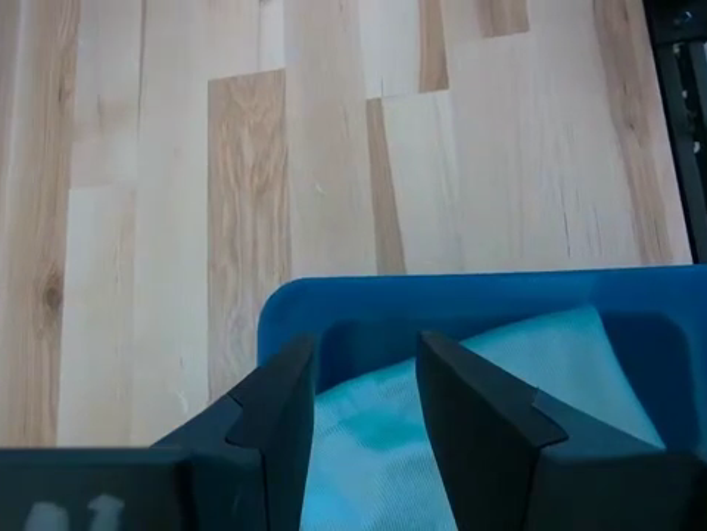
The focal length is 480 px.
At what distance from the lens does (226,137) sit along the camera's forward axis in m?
0.264

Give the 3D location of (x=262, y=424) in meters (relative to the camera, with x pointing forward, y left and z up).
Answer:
(0.064, 0.012, -0.021)

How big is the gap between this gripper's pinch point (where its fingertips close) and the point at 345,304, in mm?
105

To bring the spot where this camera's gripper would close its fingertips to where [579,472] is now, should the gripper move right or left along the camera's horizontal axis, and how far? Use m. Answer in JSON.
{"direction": "right", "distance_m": 0.022}

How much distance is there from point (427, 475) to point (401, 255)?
10.2cm

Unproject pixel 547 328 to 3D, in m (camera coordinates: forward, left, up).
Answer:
(0.198, -0.078, -0.025)

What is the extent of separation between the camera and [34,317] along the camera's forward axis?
0.258 meters

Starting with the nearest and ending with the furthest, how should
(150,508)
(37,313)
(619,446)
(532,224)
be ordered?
(150,508) < (619,446) < (532,224) < (37,313)

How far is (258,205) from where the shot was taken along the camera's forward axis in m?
0.254

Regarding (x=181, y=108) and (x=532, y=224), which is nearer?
(x=532, y=224)

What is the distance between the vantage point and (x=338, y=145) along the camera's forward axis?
0.256m

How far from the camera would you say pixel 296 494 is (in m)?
0.081

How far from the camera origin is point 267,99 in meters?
0.265

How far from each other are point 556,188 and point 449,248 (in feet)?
0.192

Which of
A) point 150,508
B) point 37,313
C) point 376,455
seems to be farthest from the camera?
point 37,313

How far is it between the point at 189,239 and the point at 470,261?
14.8cm

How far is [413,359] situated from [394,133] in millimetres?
118

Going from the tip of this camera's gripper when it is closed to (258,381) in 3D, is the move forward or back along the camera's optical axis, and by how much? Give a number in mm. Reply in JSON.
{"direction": "back", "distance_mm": 32}

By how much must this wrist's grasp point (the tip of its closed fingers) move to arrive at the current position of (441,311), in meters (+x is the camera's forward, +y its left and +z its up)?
(0.098, -0.035, 0.000)

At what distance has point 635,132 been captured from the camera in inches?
9.43

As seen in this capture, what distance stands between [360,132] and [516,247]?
0.325 ft

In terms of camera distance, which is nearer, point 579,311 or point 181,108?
point 579,311

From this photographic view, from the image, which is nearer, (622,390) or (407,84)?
(622,390)

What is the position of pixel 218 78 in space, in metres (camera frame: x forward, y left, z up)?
(0.271, 0.078, 0.108)

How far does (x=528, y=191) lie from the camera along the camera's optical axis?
0.788 ft

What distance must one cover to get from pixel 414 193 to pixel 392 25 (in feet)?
0.320

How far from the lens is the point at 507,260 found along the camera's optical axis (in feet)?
0.773
